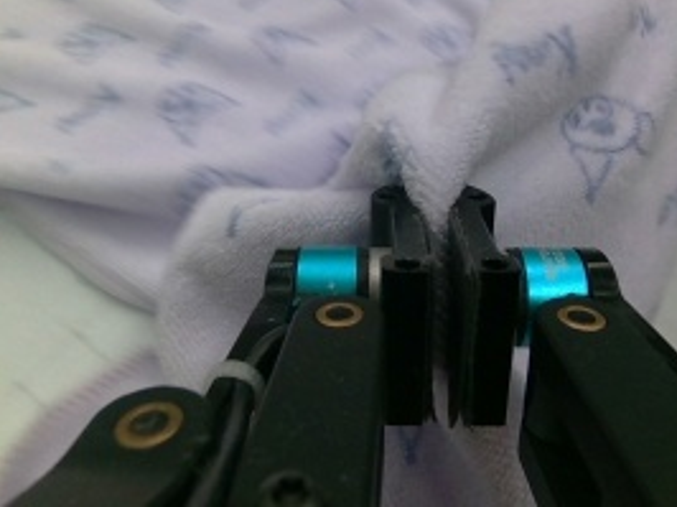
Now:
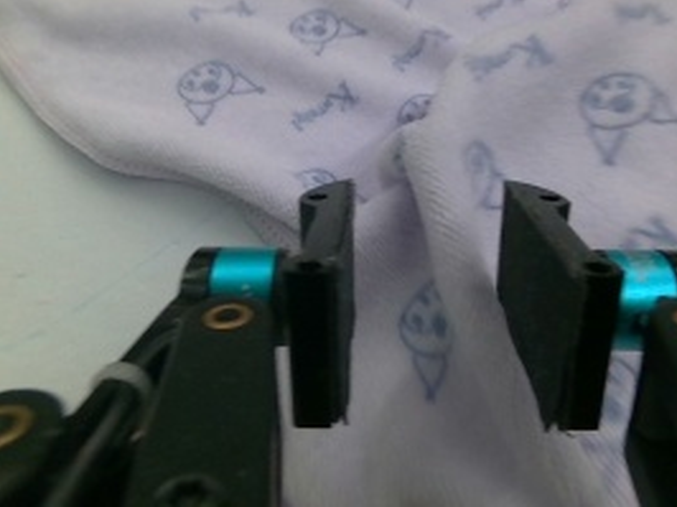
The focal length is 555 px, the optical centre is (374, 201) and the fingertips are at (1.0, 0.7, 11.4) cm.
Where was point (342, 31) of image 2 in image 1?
[112, 41]
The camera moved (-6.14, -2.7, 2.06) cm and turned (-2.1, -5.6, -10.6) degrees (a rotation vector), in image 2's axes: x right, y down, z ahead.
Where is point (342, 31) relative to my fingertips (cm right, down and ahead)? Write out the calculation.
Same point in image 1: (112, 41)
Lens distortion: small
Without the rotation = (112, 41) rotated by (2.1, 5.6, 10.6) degrees = (207, -14)
Shift in x = 207 - 342 = -135 px
Pixels from centre = 207 - 374 = -167 px
Depth = (focal length * move right - pixels from centre * move ahead) / shift = (555 * (-6.14) - (-167) * 2.06) / (-135) = (-3407.7 - (-344.02)) / (-135) = -3063.68 / (-135) = 22.7 cm
Right of the camera = (x - centre x) * depth / focal length = (342 - 374) * 22.7 / 555 = -1.3 cm
Down from the camera = (y - centre y) * depth / focal length = (31 - 201) * 22.7 / 555 = -7.0 cm
From the fingertips = (right, down, depth) - fingertips = (-1.3, -7.0, 22.7) - (1.0, 0.7, 11.4) = (-2.3, -7.7, 11.3) cm
Would the fingertips close on that exact spot? no
